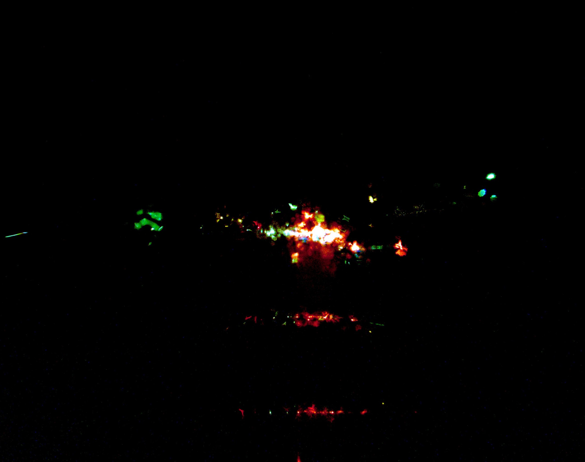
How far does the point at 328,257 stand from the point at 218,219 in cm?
6043

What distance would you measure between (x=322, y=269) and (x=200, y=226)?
162 ft

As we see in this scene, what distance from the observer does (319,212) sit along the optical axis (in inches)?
2882

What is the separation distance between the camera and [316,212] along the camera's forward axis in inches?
2886

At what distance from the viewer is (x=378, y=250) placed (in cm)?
677

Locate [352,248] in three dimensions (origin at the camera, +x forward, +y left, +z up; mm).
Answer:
(6901, -1763, -594)

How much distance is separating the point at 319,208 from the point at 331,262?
63459mm

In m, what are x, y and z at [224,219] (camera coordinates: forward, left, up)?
(71.55, 23.60, 3.30)

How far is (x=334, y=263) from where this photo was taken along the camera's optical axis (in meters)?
9.91

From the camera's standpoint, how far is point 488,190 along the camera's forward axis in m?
13.4

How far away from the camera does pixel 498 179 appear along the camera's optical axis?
42.3 feet

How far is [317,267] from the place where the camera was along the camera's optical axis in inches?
352

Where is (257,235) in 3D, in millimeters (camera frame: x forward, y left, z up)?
(42969, 7622, -1117)

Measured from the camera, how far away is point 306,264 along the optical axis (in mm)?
9411

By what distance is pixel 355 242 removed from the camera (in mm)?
6847
